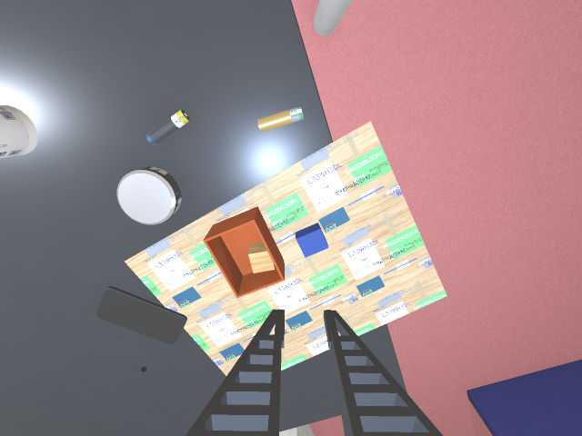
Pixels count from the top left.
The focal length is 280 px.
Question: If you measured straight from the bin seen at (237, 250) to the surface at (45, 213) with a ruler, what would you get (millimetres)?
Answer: 314

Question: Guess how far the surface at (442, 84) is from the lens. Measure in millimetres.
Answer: 1137

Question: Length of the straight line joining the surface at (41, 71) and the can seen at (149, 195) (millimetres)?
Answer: 216

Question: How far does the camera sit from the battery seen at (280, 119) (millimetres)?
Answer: 396

